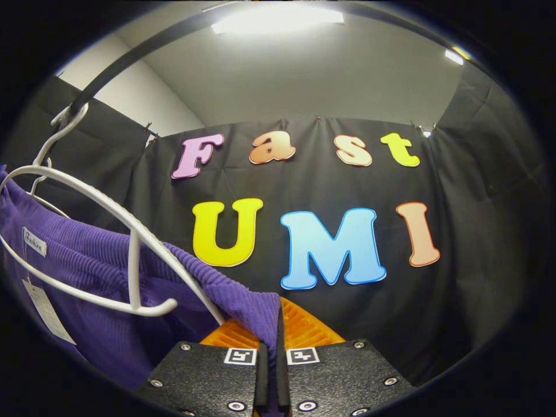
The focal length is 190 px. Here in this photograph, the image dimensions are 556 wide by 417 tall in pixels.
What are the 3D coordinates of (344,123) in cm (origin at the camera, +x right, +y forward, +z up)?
(39.2, 92.2, 56.0)

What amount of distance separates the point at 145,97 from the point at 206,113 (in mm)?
1051

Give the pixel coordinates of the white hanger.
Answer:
(131, 260)

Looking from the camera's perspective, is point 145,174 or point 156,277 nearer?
point 156,277

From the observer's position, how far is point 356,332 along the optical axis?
40.8 cm

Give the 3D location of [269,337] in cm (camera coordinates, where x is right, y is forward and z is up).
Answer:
(-0.4, 7.8, -8.1)

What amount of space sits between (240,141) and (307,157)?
0.380m

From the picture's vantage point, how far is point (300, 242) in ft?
1.931

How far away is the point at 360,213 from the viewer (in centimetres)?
60.7

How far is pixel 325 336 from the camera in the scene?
3.00 inches

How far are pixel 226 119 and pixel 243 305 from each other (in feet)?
9.653

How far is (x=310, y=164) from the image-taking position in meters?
0.771

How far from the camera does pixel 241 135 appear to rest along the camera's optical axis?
3.048 ft

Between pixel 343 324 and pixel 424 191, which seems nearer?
pixel 343 324

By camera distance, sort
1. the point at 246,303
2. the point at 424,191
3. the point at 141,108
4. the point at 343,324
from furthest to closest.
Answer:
1. the point at 141,108
2. the point at 424,191
3. the point at 343,324
4. the point at 246,303

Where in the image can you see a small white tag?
[47,313]

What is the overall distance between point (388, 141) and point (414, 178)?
28.8 centimetres

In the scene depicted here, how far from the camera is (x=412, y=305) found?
0.411 m

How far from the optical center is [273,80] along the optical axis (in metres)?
1.727
